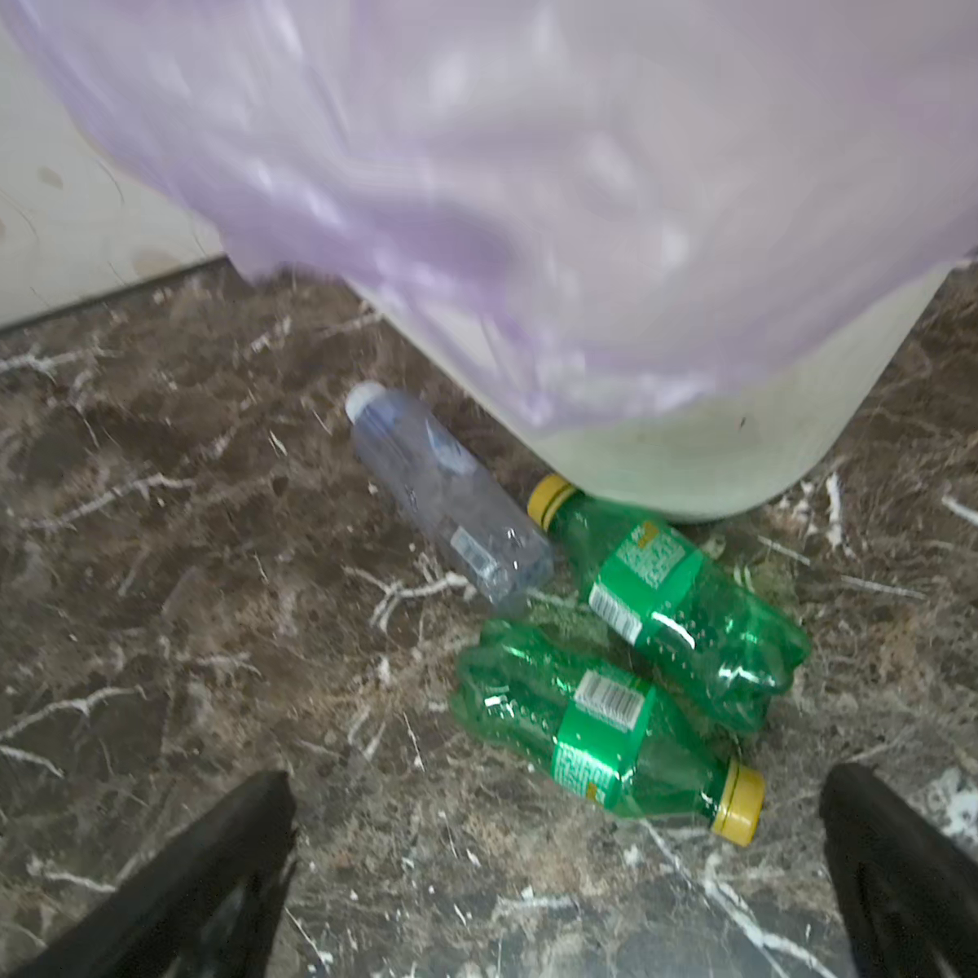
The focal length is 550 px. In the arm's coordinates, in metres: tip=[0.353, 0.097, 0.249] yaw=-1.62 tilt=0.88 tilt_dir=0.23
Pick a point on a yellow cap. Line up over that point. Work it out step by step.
Yellow cap: at (734, 826)
Where the gripper would land: (670, 741)
Offset right in the image ≈ 0.025 m
Offset up in the image ≈ -0.033 m
Image right, in the arm's axes = (cos(yaw), sin(yaw)) = (cos(-1.62), sin(-1.62)) = (-0.049, -0.999)
Image up, in the arm's axes = (-sin(yaw), cos(yaw)) = (0.999, -0.049)
Move = offset right * image right + offset up * image up = 0.025 * (-0.049, -0.999) + (-0.033) * (0.999, -0.049) = (-0.034, -0.023) m
Target = tip + move = (0.353, 0.097) + (-0.034, -0.023) = (0.319, 0.074) m
Distance to move = sqrt((-0.034)^2 + (-0.023)^2) = 0.041 m
Lined up before moving (within 0.02 m)? 0.041 >= 0.02, so no
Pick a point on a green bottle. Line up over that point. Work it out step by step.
Green bottle: at (593, 724)
Where the gripper would land: (670, 741)
Offset right in the image ≈ -0.034 m
Offset up in the image ≈ 0.006 m
Image right, in the arm's axes = (cos(yaw), sin(yaw)) = (cos(-1.62), sin(-1.62)) = (-0.049, -0.999)
Image up, in the arm's axes = (-sin(yaw), cos(yaw)) = (0.999, -0.049)
Move = offset right * image right + offset up * image up = -0.034 * (-0.049, -0.999) + 0.006 * (0.999, -0.049) = (0.008, 0.034) m
Target = tip + move = (0.353, 0.097) + (0.008, 0.034) = (0.361, 0.131) m
Distance to move = sqrt(0.008^2 + 0.034^2) = 0.035 m
Lined up before moving (within 0.02 m)? 0.035 >= 0.02, so no
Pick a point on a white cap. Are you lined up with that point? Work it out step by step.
White cap: at (354, 402)
Where the gripper would land: (670, 741)
Offset right in the image ≈ -0.201 m
Offset up in the image ≈ 0.199 m
Image right, in the arm's axes = (cos(yaw), sin(yaw)) = (cos(-1.62), sin(-1.62)) = (-0.049, -0.999)
Image up, in the arm's axes = (-sin(yaw), cos(yaw)) = (0.999, -0.049)
Move = offset right * image right + offset up * image up = -0.201 * (-0.049, -0.999) + 0.199 * (0.999, -0.049) = (0.209, 0.191) m
Target = tip + move = (0.353, 0.097) + (0.209, 0.191) = (0.562, 0.288) m
Distance to move = sqrt(0.209^2 + 0.191^2) = 0.283 m
Lined up (within 0.02 m)? 0.283 >= 0.02, so no
